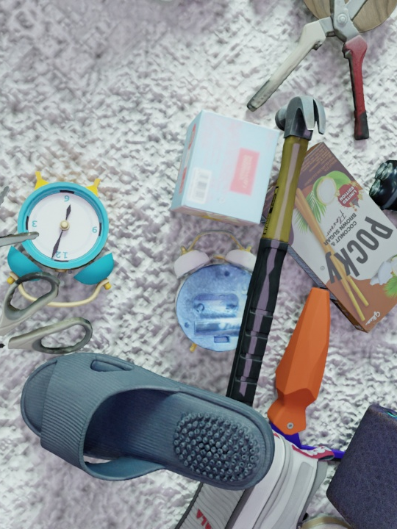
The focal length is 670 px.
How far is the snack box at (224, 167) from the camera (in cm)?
66.4
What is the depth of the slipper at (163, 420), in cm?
60.0
